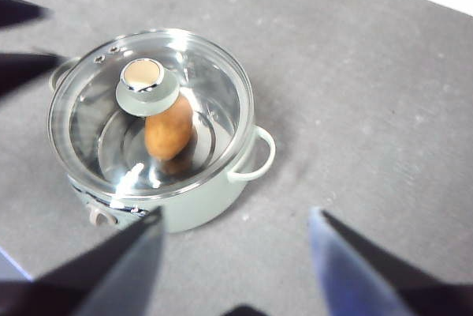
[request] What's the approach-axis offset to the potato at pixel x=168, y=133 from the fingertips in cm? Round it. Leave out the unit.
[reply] 30
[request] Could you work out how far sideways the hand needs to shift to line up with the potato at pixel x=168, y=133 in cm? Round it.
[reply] left by 9
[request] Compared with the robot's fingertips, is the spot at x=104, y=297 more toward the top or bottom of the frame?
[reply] bottom
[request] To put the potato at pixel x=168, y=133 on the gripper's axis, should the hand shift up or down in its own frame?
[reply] down
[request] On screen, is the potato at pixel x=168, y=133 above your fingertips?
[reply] yes
